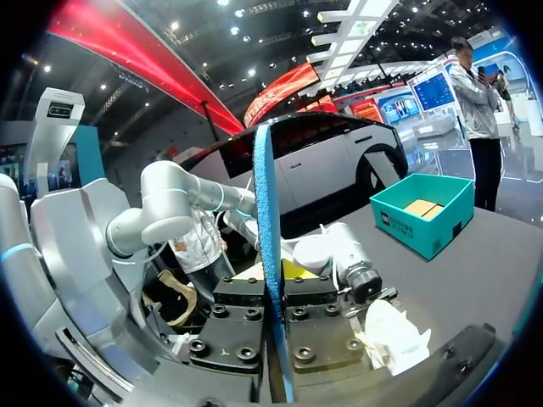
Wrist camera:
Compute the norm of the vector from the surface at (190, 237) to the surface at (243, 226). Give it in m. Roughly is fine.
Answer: 0.7
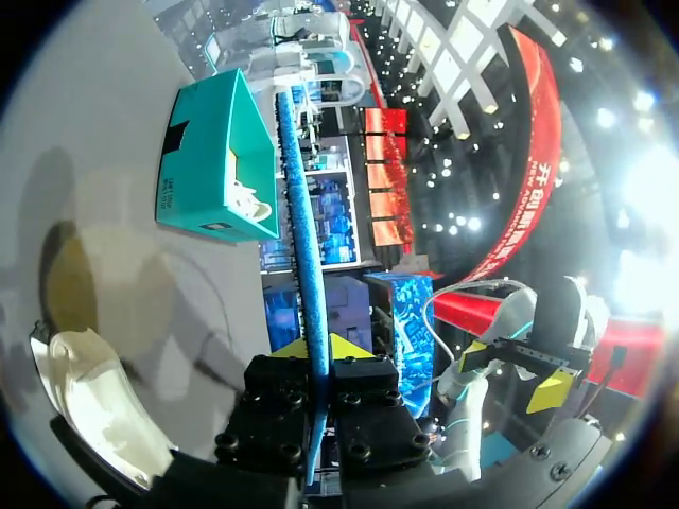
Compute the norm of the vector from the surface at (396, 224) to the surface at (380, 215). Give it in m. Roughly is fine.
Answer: 0.5
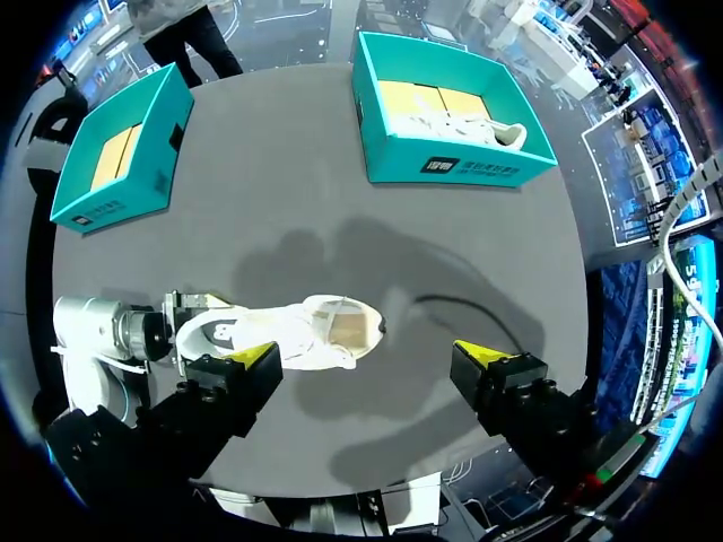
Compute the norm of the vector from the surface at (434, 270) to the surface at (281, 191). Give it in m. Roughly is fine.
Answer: 0.3
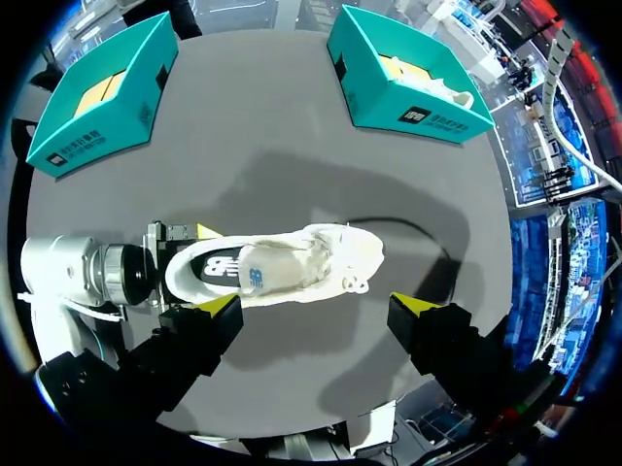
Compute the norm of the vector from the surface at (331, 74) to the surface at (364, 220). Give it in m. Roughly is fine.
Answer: 0.3
